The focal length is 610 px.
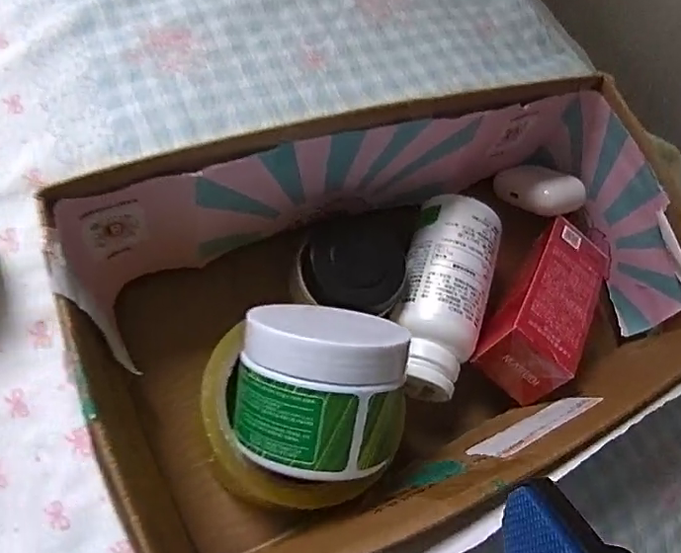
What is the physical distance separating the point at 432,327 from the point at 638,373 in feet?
0.37

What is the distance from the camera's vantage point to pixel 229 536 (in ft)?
0.89

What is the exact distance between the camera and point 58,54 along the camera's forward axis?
356mm

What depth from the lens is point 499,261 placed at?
0.37m

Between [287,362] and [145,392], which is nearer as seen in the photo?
[287,362]

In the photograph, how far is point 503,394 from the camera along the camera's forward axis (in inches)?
13.38

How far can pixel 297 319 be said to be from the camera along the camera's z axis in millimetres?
251

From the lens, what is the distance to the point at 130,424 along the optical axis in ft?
0.81

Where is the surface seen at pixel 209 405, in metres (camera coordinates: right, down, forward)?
(-0.056, 0.056, 0.256)

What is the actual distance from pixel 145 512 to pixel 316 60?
315 millimetres

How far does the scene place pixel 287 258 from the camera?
33.6 centimetres

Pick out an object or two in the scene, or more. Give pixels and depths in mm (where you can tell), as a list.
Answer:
- cardboard box (142, 484)
- tape roll (246, 473): 249 mm

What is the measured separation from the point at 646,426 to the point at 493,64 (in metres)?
0.29

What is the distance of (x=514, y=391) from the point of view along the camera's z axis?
0.31 m

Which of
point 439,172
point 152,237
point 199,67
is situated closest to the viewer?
point 152,237

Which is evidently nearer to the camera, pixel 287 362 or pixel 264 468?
pixel 287 362

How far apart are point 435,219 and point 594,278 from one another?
0.331 ft

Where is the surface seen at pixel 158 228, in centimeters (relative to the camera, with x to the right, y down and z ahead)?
(-8.3, -2.3, 27.2)
